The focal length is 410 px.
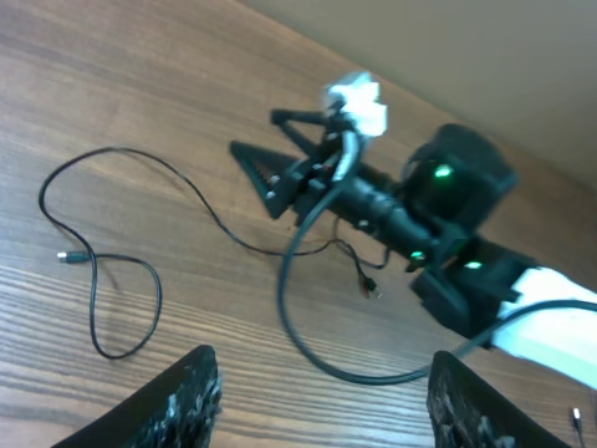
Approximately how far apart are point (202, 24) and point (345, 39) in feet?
0.819

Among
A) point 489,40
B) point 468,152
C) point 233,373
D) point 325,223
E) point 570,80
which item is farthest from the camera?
point 570,80

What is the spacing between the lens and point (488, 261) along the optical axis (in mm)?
319

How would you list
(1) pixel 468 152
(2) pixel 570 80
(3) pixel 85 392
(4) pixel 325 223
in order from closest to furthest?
1. (1) pixel 468 152
2. (3) pixel 85 392
3. (4) pixel 325 223
4. (2) pixel 570 80

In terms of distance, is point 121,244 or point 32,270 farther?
point 121,244

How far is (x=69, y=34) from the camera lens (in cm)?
51.5

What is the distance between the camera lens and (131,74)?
0.532 m

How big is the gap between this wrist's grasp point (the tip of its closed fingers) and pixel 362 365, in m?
0.457

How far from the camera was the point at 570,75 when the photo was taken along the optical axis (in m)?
0.709

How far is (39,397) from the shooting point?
373 mm

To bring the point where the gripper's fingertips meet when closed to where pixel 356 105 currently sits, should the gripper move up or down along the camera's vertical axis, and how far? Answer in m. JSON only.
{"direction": "up", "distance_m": 0.126}

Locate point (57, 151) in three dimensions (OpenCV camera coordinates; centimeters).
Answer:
(-26.1, -7.9, 45.7)

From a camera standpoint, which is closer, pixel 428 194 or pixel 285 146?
pixel 428 194

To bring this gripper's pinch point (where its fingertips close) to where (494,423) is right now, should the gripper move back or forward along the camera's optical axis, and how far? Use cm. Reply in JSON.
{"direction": "back", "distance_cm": 3.5}

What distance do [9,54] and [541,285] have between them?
0.590m

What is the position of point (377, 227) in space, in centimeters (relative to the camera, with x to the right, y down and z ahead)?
(7.0, 0.3, 35.1)

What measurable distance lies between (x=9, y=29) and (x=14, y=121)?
0.123m

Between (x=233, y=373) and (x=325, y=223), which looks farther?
(x=325, y=223)

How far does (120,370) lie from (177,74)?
0.382 meters

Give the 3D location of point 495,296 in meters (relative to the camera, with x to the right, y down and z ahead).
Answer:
(0.149, 0.055, 0.293)

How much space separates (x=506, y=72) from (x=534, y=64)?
0.047 metres

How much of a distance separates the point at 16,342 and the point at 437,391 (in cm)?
41.5

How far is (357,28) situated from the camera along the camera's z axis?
2.264 feet

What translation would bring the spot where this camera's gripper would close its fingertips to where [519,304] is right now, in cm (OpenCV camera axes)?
(15.8, 2.6, 19.1)

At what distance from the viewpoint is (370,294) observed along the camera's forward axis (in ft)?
1.855

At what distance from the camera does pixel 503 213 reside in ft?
2.550

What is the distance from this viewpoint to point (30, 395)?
14.63 inches
